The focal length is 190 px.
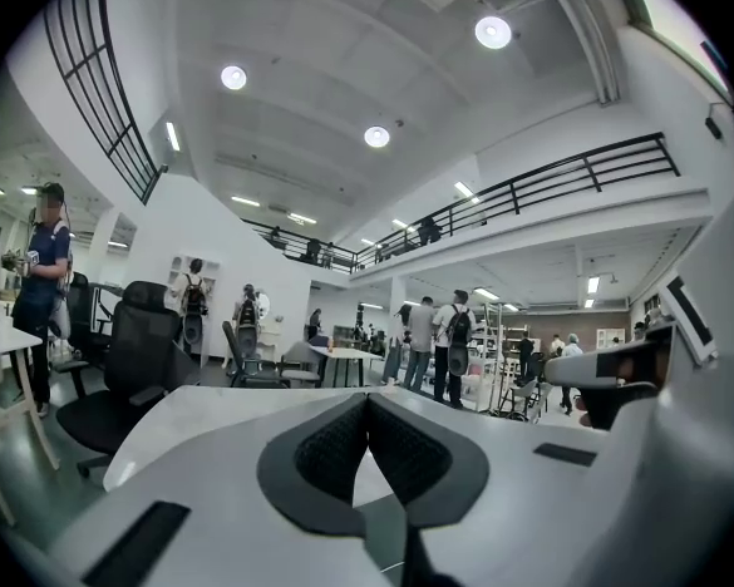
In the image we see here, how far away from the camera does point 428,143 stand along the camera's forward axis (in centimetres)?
363.2

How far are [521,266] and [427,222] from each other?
2063mm

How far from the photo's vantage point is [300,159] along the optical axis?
183.00 inches

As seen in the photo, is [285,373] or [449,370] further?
[449,370]

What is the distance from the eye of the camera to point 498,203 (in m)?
2.465

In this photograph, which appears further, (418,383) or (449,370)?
(418,383)

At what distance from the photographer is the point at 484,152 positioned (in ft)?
9.243

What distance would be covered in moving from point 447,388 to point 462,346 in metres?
0.758

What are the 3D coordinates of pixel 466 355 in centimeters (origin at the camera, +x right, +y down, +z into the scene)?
(126.2, 78.2, 217.0)

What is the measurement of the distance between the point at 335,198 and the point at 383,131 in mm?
3510

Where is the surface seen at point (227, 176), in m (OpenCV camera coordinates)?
(-4.640, -4.000, 4.950)

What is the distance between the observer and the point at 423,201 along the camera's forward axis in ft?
16.694

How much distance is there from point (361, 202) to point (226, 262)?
15.043 ft

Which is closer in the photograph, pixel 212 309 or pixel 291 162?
pixel 212 309

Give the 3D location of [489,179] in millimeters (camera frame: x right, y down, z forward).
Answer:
(2136, -2005, 2708)

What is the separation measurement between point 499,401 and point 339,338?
436.0cm

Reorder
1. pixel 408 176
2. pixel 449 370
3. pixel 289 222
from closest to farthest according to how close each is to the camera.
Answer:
pixel 449 370
pixel 408 176
pixel 289 222

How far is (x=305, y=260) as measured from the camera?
5.203 meters

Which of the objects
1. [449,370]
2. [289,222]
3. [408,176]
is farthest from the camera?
[289,222]

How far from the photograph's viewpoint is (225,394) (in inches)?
23.17

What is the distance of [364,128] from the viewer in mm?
3686

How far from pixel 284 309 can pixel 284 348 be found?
0.758 metres

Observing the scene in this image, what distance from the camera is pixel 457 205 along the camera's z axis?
10.301 ft
